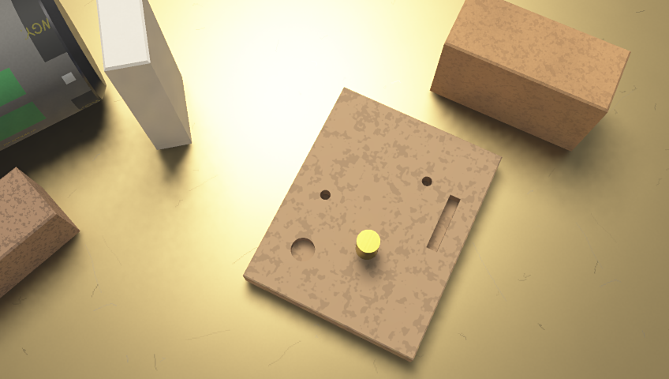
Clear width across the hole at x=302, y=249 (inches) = 0.4 in
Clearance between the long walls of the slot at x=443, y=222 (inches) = 0.2 in
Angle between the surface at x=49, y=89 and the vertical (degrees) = 26 deg
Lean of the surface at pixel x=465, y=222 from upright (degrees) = 90 deg
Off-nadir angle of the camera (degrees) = 18 deg
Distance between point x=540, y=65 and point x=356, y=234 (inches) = 3.8 in
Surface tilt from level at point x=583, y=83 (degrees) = 0 deg
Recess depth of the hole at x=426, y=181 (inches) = 0.2 in
